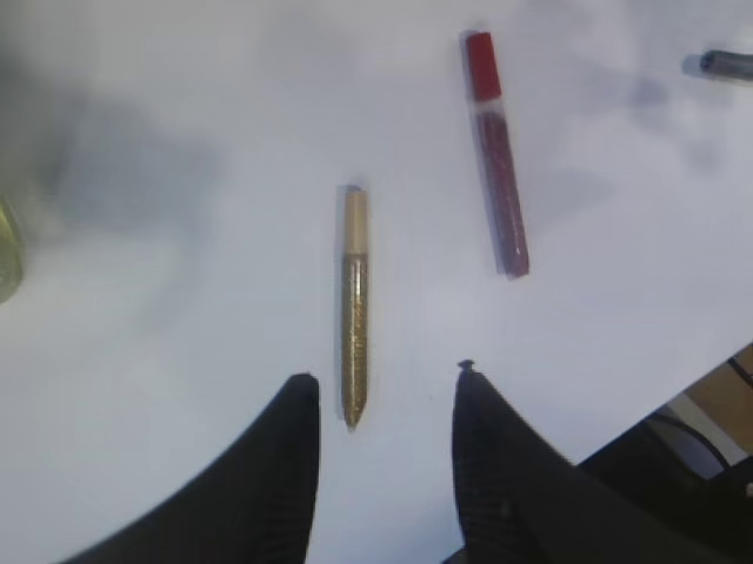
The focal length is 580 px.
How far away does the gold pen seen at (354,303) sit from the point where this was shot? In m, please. 0.301
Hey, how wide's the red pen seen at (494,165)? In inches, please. 0.6
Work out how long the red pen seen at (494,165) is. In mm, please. 127
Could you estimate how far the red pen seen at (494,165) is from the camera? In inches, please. 12.0
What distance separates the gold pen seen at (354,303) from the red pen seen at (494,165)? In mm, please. 103
